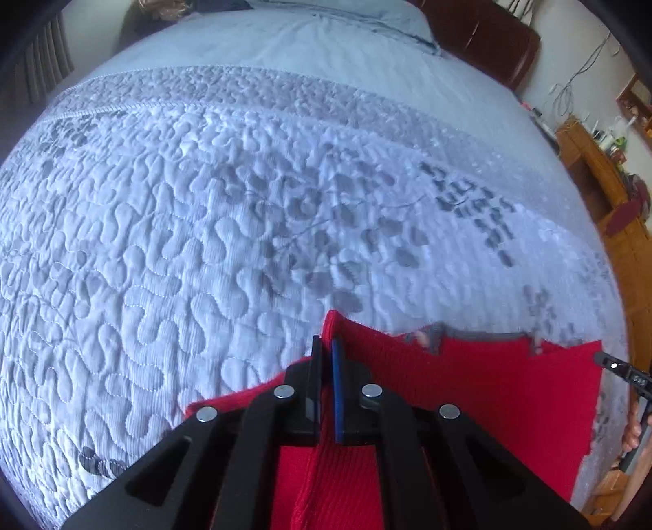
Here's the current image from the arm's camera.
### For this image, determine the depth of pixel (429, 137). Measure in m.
Its depth is about 0.339 m.

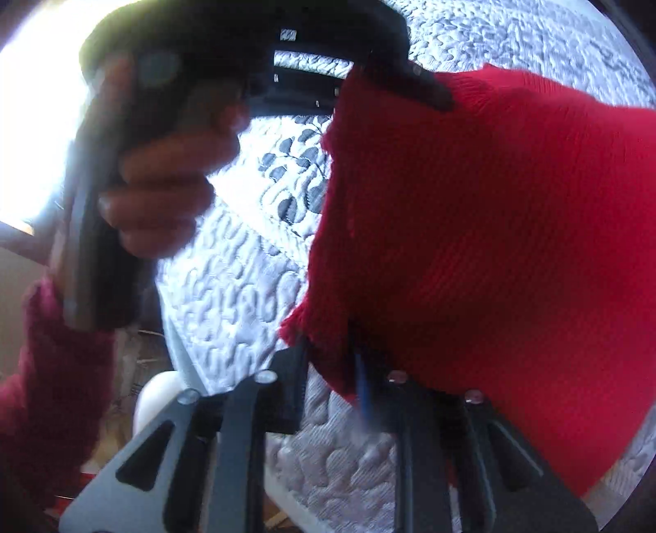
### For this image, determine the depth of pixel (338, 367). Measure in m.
Its depth is about 0.115 m.

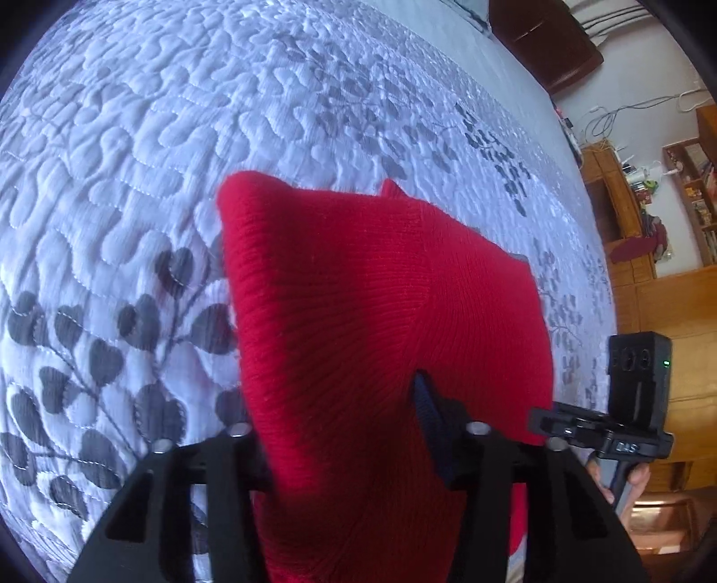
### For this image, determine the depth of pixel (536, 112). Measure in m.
Its depth is about 0.583 m.

